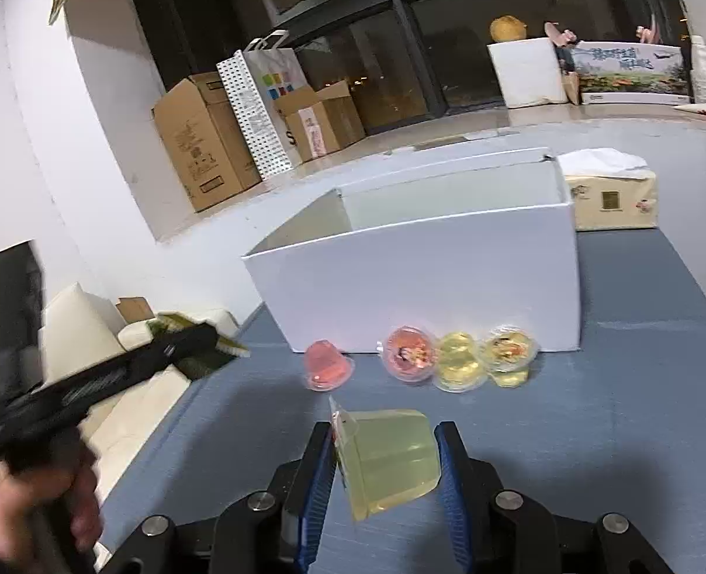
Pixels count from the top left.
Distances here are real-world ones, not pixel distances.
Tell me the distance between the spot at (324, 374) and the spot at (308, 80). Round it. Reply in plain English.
Roughly 113 cm in a straight line.

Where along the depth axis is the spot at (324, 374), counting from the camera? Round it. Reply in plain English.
Maybe 31 cm.

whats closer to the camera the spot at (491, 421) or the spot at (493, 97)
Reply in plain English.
The spot at (491, 421) is the nearer one.

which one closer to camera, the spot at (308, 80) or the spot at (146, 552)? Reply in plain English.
It's the spot at (146, 552).

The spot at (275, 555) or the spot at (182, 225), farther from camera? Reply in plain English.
The spot at (182, 225) is more distant.

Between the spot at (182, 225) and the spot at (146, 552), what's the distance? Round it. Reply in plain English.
Straight line: 105 cm.

